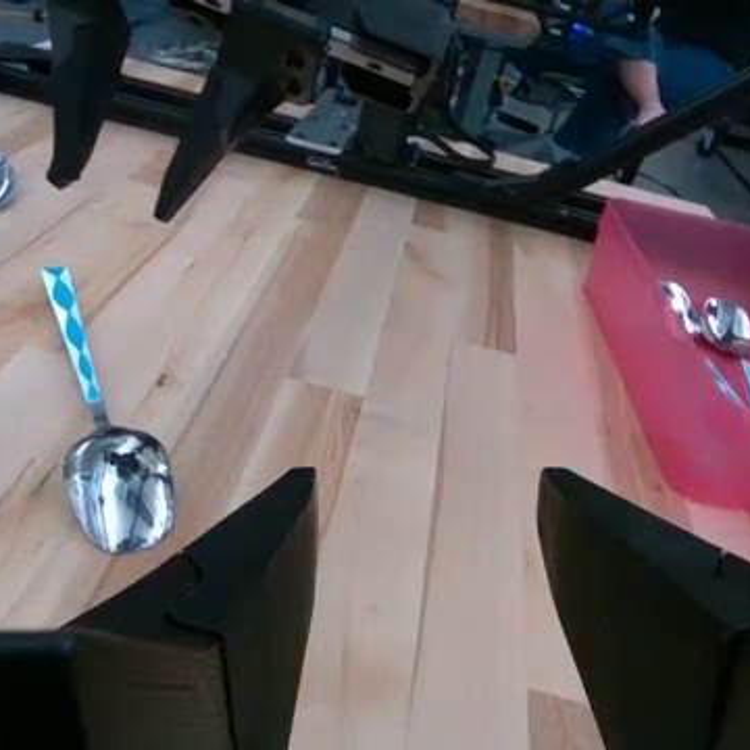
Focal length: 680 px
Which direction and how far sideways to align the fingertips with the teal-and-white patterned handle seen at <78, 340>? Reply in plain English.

To line the gripper up with the teal-and-white patterned handle seen at <78, 340>, it needs to move 15.7 centimeters left.

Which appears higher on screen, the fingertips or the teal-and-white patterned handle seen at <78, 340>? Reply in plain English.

The teal-and-white patterned handle seen at <78, 340> is higher in the image.

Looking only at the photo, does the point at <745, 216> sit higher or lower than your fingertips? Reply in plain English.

The point at <745, 216> is higher in the photo.

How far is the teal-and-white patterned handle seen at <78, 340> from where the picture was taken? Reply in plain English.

From where the picture was taken, the teal-and-white patterned handle seen at <78, 340> is about 34.1 centimeters away.

